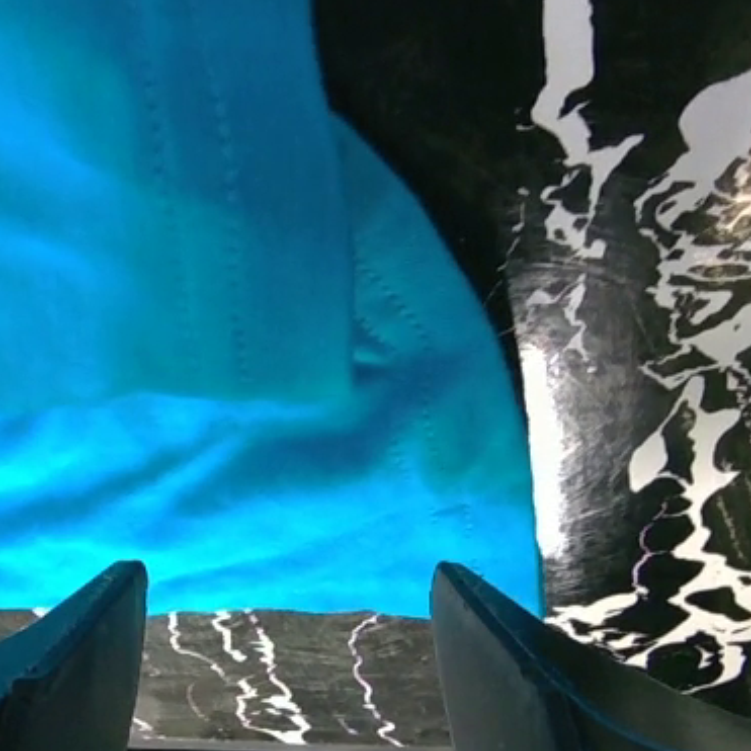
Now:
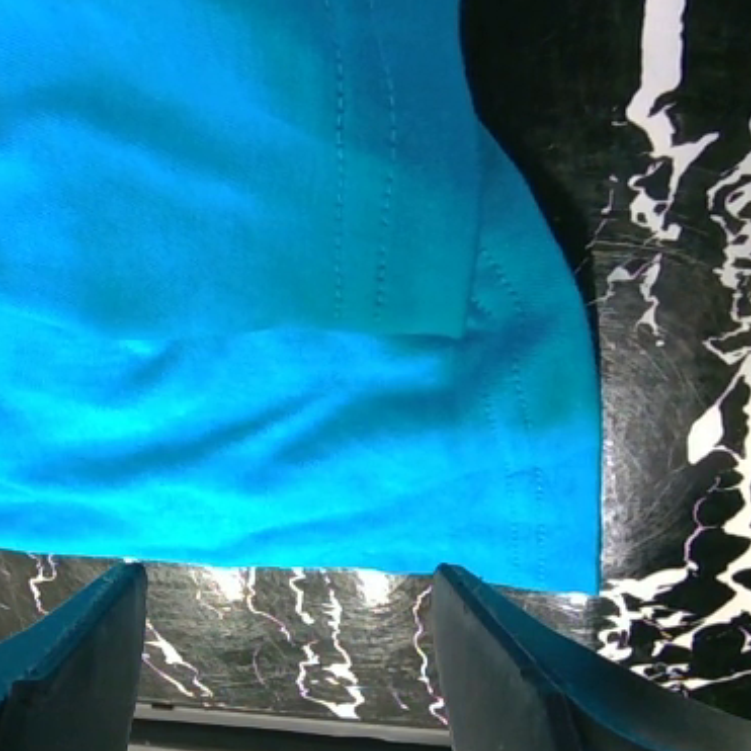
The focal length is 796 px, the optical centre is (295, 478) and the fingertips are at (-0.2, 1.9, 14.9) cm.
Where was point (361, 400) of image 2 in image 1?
[259, 444]
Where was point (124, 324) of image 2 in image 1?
out of view
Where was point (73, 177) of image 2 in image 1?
out of view
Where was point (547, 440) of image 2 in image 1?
[470, 477]
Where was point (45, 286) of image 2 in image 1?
out of view
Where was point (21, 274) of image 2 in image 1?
out of view
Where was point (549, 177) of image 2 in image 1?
[450, 190]
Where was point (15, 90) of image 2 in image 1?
out of view
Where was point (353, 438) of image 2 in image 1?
[253, 486]
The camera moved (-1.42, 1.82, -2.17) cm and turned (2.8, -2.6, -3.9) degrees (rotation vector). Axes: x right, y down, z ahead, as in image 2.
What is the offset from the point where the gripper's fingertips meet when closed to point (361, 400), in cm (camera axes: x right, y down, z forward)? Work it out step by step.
In image 1: (259, 444)
Lens distortion: small
Corrected for the turn = (259, 444) rotated by (-2.8, 2.6, 3.9) degrees = (296, 482)
Shift in y = 482 - 400 = 82 px
Pixels from centre = 482 - 478 = 4 px
Depth = (focal length * move down - pixels from centre * move ahead) / shift = (796 * 1.82 - 4 * (-2.17)) / 82 = (1448.72 - (-8.68)) / 82 = 1457.4 / 82 = 17.8 cm
Right of the camera = (x - centre x) * depth / focal length = (361 - 295) * 17.8 / 796 = 1.5 cm
Down from the camera = (y - centre y) * depth / focal length = (400 - 478) * 17.8 / 796 = -1.7 cm
Offset = (right, down, depth) - fingertips = (1.5, -1.7, 17.8) - (-0.2, 1.9, 14.9) = (1.7, -3.6, 2.9) cm
If I closed now, would that point be between the fingertips? no
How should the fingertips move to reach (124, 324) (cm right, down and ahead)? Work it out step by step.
In image 1: out of view, so can't triangulate
Depth by eye ≈ 14.2 cm
Right of the camera = (x - centre x) * depth / focal length = (124 - 295) * 14.2 / 796 = -3.1 cm
Down from the camera = (y - centre y) * depth / focal length = (324 - 478) * 14.2 / 796 = -2.7 cm
Offset = (right, down, depth) - fingertips = (-3.1, -2.7, 14.2) - (-0.2, 1.9, 14.9) = (-2.9, -4.6, -0.7) cm
If I closed now, would that point be between the fingertips? no
